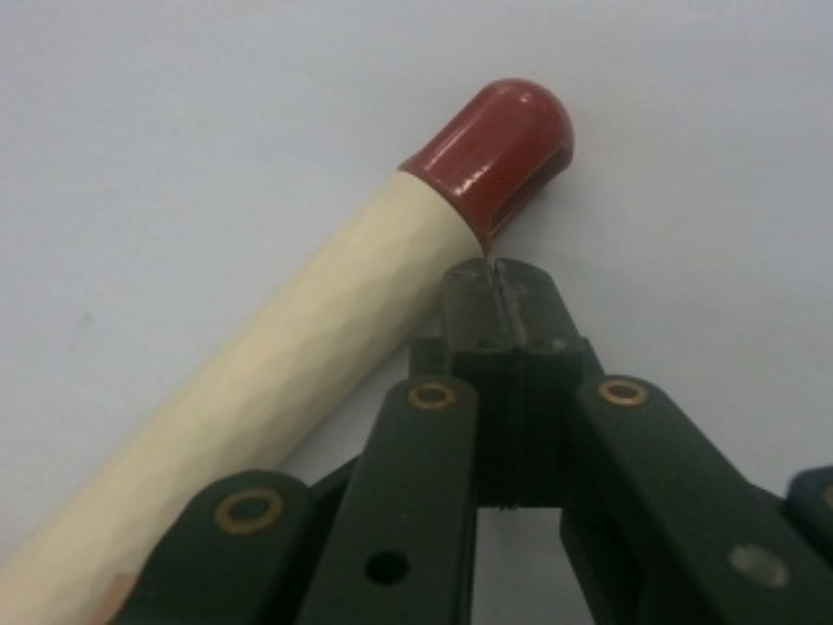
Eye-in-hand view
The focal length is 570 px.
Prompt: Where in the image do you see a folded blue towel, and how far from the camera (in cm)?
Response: No folded blue towel in this image.

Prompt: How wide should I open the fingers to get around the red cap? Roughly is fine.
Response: 3 cm.

